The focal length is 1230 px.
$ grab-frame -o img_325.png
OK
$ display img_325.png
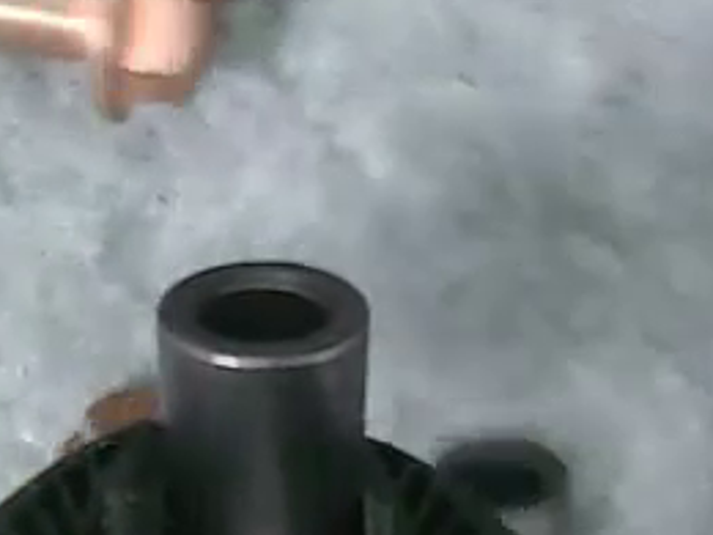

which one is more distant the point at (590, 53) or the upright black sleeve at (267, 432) point at (590, 53)
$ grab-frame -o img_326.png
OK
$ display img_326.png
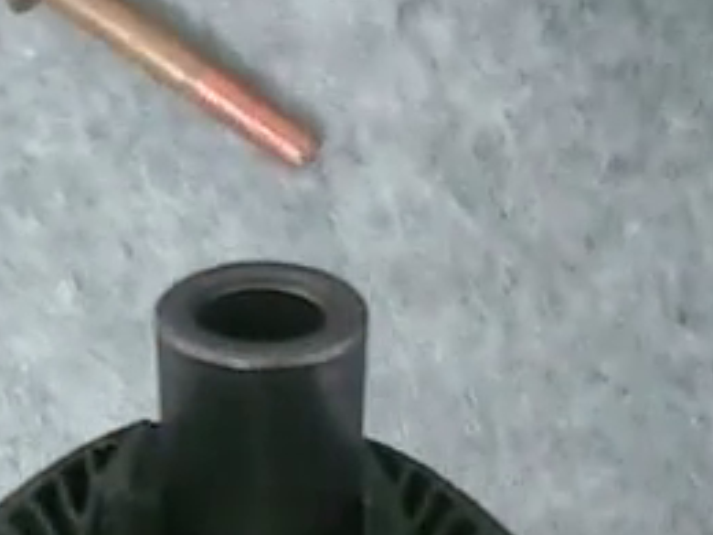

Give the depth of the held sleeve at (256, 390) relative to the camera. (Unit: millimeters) 110
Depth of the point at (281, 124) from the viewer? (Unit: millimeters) 248
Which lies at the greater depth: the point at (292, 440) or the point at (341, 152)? point at (341, 152)
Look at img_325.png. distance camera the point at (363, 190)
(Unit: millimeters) 146
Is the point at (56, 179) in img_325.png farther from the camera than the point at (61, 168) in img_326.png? No.
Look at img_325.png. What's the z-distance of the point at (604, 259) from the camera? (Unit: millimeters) 150
